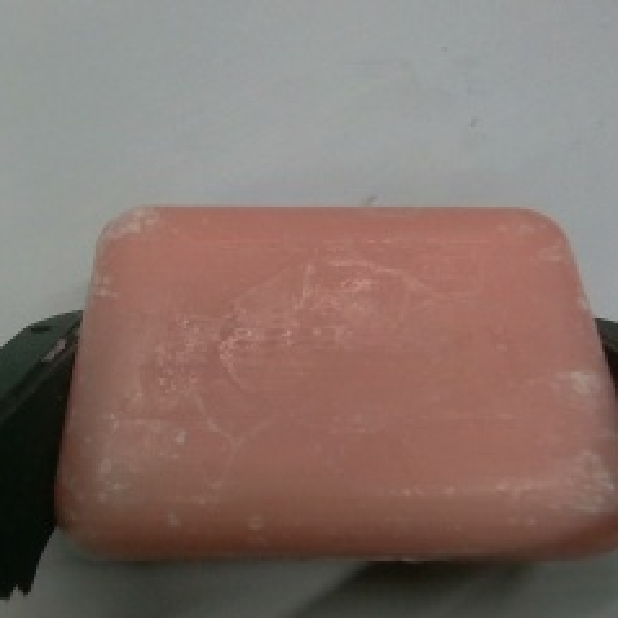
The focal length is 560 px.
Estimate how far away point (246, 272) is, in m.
0.080
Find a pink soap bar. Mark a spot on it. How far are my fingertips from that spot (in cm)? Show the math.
Where the fingertips would meet: at (319, 347), depth ≈ 11.4 cm
Pink soap bar: at (345, 402), depth ≈ 7.0 cm
Forward = object depth − fingertip depth = 7.0 − 11.4 = -4.4 cm
Right of the fingertips ≈ 0.0 cm
Down from the fingertips ≈ 0.4 cm
Straight-line distance = √(forward² + right² + down²) = √((-4.4)² + 0.0² + 0.4²) = 4.4 cm
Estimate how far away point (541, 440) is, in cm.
6.8
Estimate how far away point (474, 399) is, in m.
0.071
